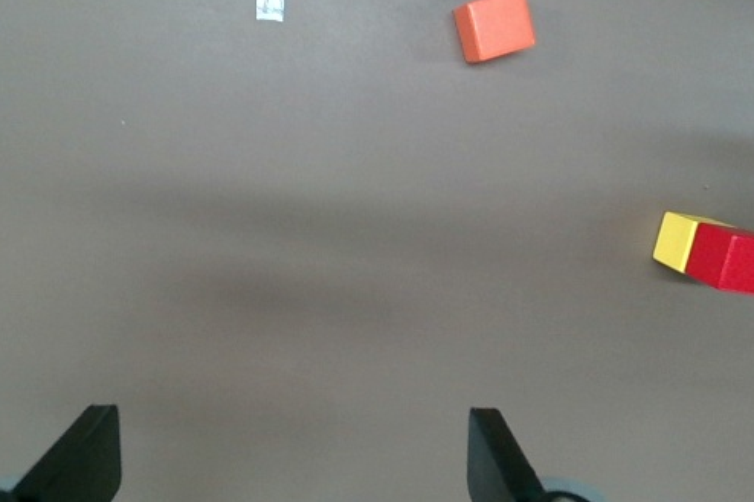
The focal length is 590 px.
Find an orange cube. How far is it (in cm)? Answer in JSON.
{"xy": [496, 25], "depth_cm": 49.6}
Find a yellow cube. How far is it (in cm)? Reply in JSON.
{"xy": [673, 240], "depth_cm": 55.7}
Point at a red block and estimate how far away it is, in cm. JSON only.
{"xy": [736, 261], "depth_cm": 48.5}
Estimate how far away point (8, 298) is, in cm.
57.2
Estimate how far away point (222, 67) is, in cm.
53.7
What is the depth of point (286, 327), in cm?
58.7
